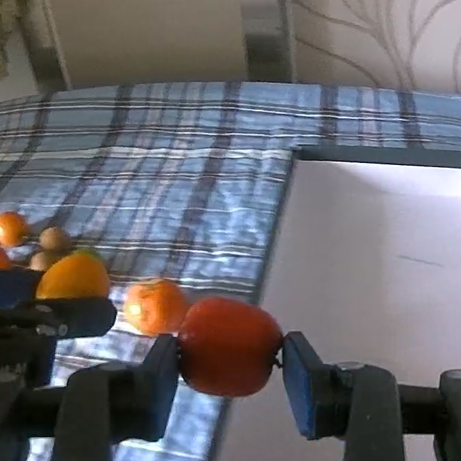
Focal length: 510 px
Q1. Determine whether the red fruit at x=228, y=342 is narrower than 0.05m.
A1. Yep

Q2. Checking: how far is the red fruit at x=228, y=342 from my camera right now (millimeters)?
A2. 136mm

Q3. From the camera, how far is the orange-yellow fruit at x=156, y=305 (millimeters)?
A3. 311mm

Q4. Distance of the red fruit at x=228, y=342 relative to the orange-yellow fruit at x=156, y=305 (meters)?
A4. 0.182m

